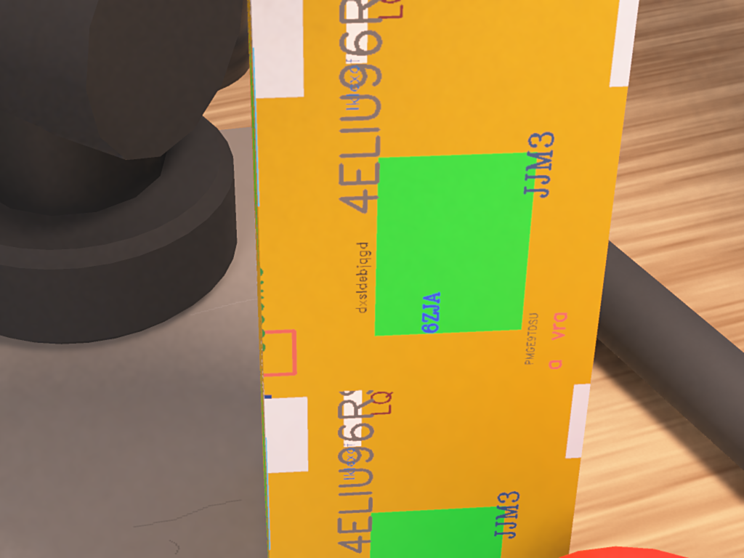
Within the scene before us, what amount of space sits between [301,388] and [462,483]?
0.153 ft

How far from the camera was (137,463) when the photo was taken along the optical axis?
0.458 metres

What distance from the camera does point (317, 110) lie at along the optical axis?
309 mm

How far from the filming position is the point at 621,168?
57.9 cm

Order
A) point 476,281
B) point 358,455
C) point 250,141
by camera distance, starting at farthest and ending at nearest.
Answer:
point 250,141 → point 358,455 → point 476,281

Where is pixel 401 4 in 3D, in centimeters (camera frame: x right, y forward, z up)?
(0.5, 29.7, 4.9)

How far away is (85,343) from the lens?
498 mm

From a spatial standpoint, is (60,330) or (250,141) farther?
(250,141)

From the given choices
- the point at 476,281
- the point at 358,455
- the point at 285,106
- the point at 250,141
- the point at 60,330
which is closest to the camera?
the point at 285,106

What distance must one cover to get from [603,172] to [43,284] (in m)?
0.209

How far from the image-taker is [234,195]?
51.9cm

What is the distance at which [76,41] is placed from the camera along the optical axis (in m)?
0.431

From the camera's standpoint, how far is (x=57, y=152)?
0.476 metres

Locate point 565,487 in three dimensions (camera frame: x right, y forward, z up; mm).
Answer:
(43, 375, -47)

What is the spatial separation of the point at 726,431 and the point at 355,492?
12.8cm

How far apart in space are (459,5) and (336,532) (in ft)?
0.442

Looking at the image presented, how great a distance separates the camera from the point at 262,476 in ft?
1.490

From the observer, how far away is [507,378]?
35.3 cm

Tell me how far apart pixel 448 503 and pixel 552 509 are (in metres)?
0.024

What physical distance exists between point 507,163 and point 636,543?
15.7cm

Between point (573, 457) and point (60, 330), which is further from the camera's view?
point (60, 330)

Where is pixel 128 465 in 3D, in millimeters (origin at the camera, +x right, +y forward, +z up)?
(-66, 457, -51)

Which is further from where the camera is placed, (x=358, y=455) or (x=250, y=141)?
(x=250, y=141)
